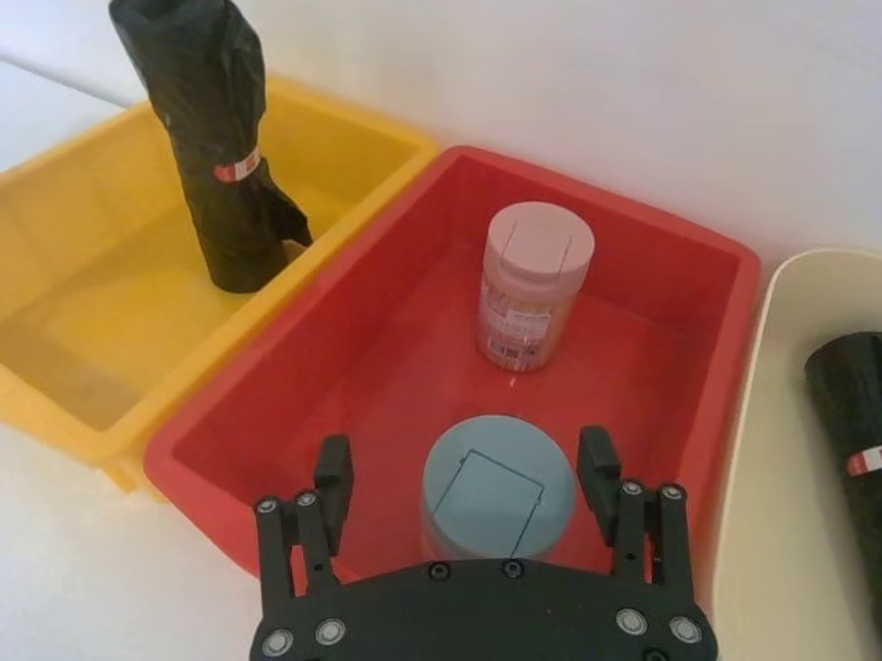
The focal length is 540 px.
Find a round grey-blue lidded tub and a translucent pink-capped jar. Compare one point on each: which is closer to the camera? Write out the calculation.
Round grey-blue lidded tub: pixel (496, 503), depth ≈ 16.9 cm
Translucent pink-capped jar: pixel (531, 282), depth ≈ 24.4 cm
Depths: 16.9 < 24.4
Closer to the camera: round grey-blue lidded tub
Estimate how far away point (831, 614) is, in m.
0.235
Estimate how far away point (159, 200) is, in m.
0.360
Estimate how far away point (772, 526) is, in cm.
25.6
